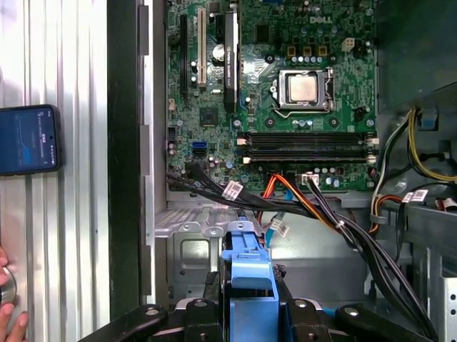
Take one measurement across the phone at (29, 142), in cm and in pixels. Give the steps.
True size ≈ 7.9 cm
Endpoints: (28, 106), (31, 173)
Apparent size = √((31 − 28)² + (173 − 106)²) = 67 px
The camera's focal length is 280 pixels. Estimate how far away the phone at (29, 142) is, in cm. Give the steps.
Distance = focal length × true size / apparent size = 280 × 7.9 / 67 = 33.0 cm
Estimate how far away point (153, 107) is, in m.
0.180
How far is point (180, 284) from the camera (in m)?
0.342
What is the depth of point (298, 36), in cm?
33.1
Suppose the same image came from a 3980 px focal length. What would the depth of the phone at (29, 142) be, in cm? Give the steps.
Distance = focal length × true size / apparent size = 3980 × 7.9 / 67 = 469.3 cm
